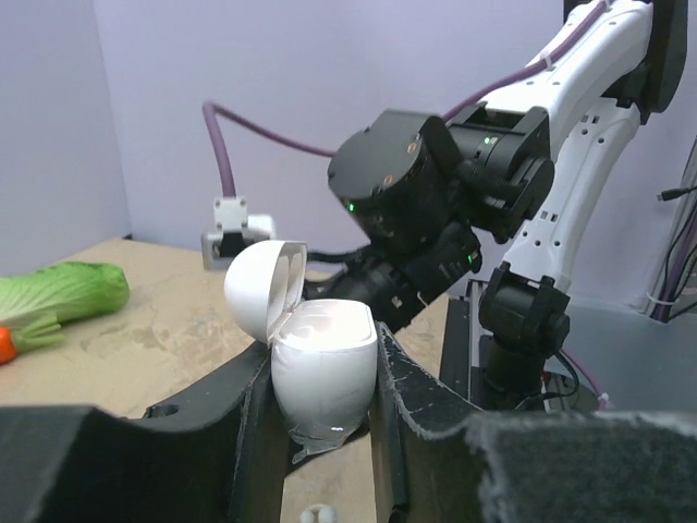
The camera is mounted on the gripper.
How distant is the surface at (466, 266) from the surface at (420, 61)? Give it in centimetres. Approx. 50.6 cm.
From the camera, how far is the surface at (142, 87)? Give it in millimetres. Approx. 805 mm.
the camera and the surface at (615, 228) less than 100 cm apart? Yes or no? Yes.
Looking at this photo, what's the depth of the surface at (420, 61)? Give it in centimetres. Approx. 66.3 cm.
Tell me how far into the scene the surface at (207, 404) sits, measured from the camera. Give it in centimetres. Approx. 7.7 cm.
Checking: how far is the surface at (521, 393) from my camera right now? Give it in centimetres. Approx. 48.2 cm.
